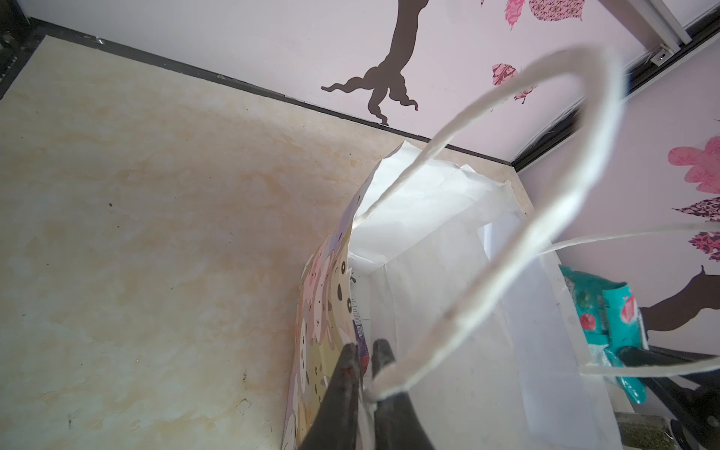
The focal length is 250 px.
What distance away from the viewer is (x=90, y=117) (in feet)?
1.135

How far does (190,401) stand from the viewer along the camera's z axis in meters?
0.263

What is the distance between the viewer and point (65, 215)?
287 mm

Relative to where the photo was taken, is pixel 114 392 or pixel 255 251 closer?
pixel 114 392

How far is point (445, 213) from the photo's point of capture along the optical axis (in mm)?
237

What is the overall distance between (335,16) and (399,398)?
55.0 cm

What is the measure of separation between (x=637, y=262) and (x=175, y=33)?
114.1cm

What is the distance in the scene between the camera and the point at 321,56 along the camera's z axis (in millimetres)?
507

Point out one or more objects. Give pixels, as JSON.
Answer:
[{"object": "cord handle", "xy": [501, 281]}]

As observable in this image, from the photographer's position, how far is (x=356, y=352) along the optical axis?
89mm

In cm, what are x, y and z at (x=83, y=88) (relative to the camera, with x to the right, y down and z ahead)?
(-39.9, -17.2, 35.9)

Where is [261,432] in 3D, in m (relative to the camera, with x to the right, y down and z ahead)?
(-0.110, 0.221, 0.276)

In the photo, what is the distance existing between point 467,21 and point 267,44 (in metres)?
0.396

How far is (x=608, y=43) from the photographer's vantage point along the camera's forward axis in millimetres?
604

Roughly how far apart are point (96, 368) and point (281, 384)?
179mm

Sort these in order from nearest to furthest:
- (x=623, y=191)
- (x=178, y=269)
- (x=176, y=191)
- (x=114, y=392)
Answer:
(x=114, y=392), (x=178, y=269), (x=176, y=191), (x=623, y=191)

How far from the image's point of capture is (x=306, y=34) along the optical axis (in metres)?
0.469

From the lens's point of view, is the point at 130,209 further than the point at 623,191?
No
